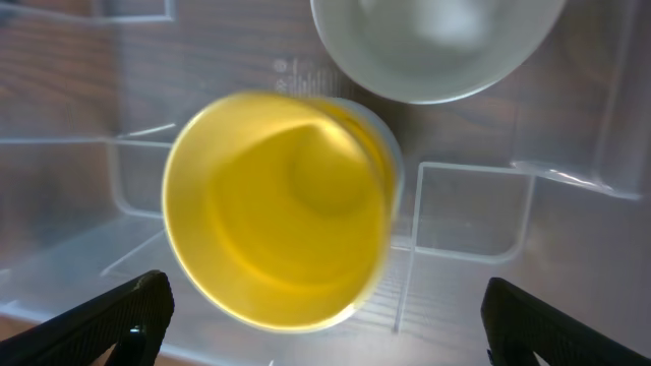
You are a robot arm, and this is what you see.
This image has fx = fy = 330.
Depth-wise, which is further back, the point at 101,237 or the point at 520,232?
the point at 101,237

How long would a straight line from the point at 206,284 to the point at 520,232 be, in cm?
~21.7 cm

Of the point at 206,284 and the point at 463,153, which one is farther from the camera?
the point at 463,153

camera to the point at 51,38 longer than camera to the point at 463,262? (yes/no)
yes

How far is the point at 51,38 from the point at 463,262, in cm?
~41.3 cm

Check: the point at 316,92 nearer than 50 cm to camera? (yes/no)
yes

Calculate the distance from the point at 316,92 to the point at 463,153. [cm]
~11.5 cm

